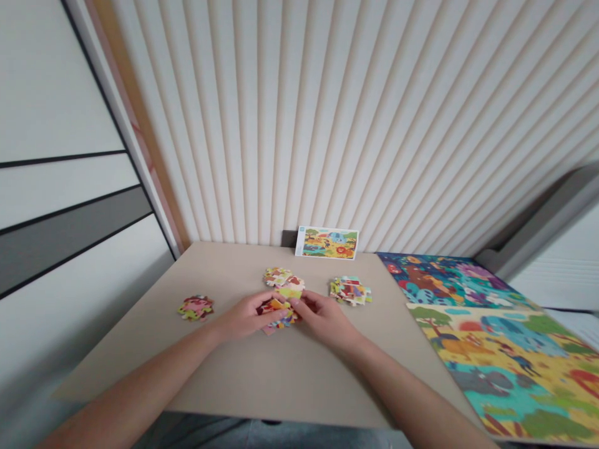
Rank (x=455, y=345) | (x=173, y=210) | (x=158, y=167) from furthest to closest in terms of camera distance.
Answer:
(x=173, y=210) > (x=158, y=167) > (x=455, y=345)

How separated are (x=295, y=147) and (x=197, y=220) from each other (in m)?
0.380

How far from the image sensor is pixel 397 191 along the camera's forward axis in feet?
1.680

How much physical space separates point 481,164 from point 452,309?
43.2cm

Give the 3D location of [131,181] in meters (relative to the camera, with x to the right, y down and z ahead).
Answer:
(-0.377, -0.128, 0.398)

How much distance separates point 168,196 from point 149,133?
19.4 centimetres

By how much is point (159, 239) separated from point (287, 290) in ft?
1.477

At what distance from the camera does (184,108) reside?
0.370 metres

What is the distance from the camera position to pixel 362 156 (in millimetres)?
449

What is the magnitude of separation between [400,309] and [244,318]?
1.109ft

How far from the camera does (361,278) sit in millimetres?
519

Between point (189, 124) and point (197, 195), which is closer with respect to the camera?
point (189, 124)

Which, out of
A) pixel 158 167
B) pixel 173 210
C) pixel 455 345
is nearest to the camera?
pixel 455 345

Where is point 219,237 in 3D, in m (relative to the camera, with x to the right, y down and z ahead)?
(-0.257, 0.058, 0.596)

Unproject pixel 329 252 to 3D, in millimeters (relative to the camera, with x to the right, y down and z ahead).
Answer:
(85, 110, 583)

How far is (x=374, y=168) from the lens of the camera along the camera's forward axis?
470 mm

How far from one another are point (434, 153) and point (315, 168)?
255 mm

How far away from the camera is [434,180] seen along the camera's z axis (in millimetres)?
495

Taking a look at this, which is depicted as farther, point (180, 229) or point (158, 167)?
point (180, 229)

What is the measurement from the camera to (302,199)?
517 millimetres

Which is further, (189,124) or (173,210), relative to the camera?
(173,210)

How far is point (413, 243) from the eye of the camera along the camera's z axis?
2.068ft

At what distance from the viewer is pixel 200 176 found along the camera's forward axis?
46.5 cm
